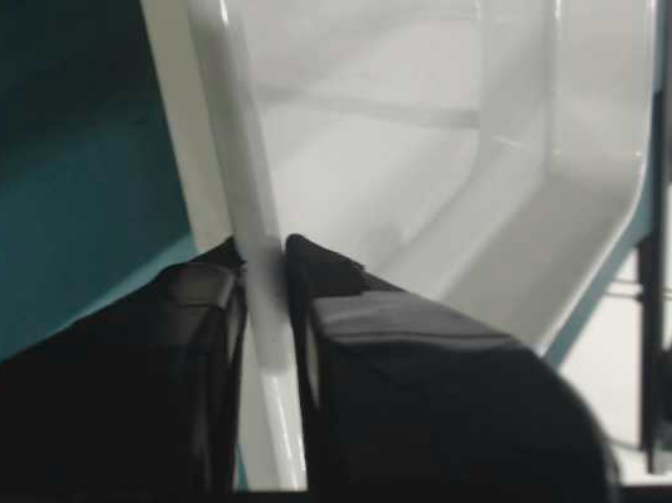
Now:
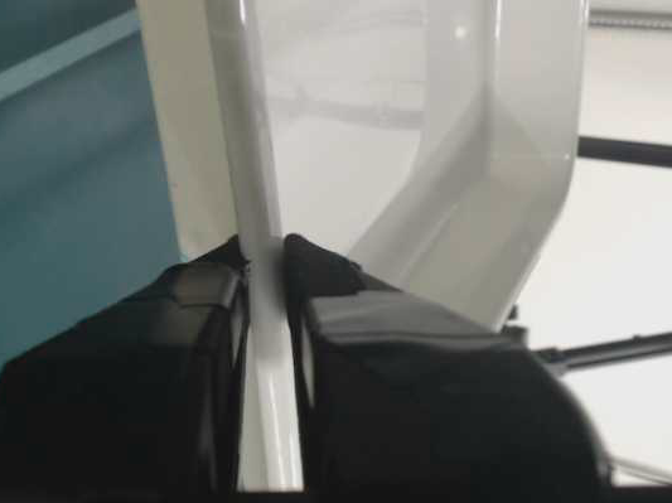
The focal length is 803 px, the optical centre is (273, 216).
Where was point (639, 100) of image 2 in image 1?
out of view
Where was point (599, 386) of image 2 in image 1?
out of view
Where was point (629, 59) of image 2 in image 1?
out of view
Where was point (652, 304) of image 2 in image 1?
out of view
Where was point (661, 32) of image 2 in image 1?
out of view
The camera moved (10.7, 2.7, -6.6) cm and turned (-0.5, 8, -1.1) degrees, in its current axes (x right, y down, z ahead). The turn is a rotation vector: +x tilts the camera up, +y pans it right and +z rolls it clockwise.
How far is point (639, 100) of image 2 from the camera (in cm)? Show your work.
Same point in image 1: out of view, so can't triangulate
Estimated depth ≈ 121.2 cm
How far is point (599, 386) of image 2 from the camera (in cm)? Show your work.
Same point in image 1: out of view, so can't triangulate
Estimated depth ≈ 144.8 cm
